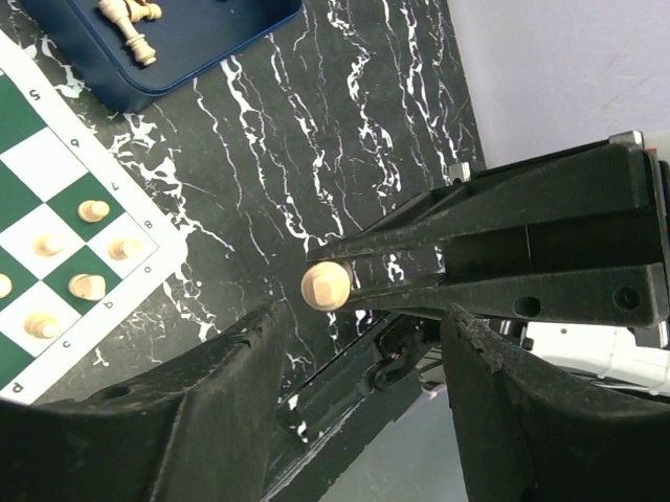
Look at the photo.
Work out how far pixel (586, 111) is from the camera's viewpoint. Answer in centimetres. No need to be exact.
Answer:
about 61 centimetres
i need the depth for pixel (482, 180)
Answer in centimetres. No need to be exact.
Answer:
about 20 centimetres
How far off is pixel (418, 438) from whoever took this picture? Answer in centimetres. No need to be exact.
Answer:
about 59 centimetres
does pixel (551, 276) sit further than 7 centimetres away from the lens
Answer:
yes
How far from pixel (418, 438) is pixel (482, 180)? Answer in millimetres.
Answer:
about 482 millimetres
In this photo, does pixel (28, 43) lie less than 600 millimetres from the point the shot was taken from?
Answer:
yes
